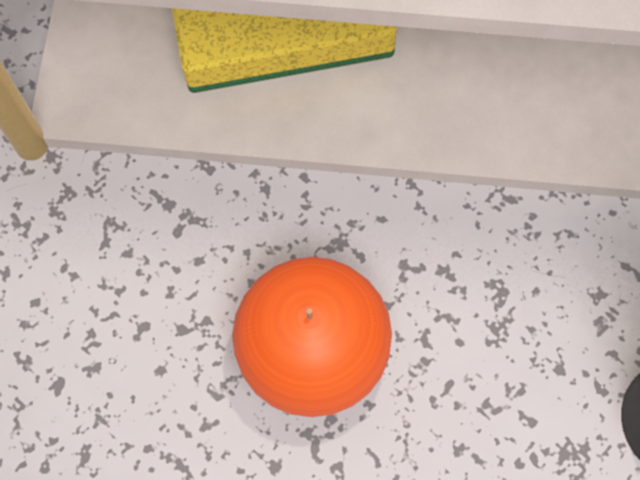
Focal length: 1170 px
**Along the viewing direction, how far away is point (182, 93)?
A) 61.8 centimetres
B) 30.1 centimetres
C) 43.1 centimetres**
A)

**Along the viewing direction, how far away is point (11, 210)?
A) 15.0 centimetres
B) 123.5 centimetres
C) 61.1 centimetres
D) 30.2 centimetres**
C)

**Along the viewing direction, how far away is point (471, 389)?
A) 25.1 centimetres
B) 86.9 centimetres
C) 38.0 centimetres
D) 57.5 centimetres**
D)

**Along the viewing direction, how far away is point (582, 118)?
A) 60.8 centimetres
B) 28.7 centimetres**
A)

